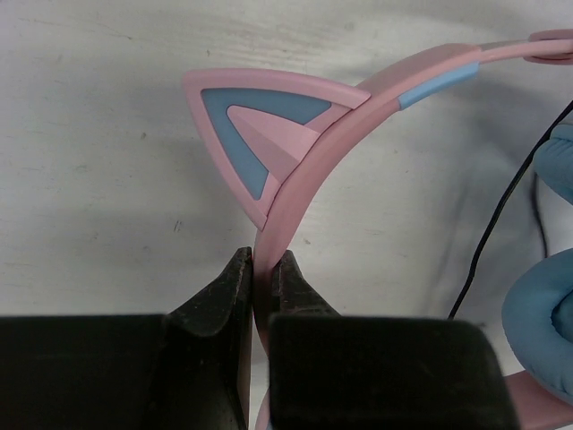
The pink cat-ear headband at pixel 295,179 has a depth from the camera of 109 millimetres.
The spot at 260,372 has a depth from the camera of 210 millimetres.
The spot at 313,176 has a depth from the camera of 109 millimetres.
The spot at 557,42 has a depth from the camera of 100 millimetres.
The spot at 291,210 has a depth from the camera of 113 millimetres.
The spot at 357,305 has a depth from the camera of 205 millimetres.
